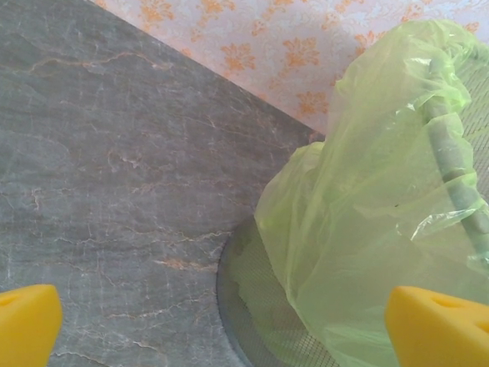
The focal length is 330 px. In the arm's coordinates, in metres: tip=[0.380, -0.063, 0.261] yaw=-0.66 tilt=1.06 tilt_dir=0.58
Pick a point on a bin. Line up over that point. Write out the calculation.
Bin: at (390, 213)
Spot straight below the gripper: (86, 344)
Error right in the image ≈ 0.082 m
Error up in the image ≈ 0.042 m
Image right, in the arm's axes = (cos(yaw), sin(yaw)) = (cos(-0.66), sin(-0.66)) = (0.790, -0.613)
Image up, in the arm's axes = (-sin(yaw), cos(yaw)) = (0.613, 0.790)
Move = error right * image right + error up * image up = 0.082 * (0.790, -0.613) + 0.042 * (0.613, 0.790) = (0.091, -0.017) m
New position = tip + move = (0.380, -0.063) + (0.091, -0.017) = (0.471, -0.080) m
Distance to move = sqrt(0.091^2 + (-0.017)^2) = 0.093 m
Lined up before the move (within 0.02 m)? 0.093 >= 0.02, so no
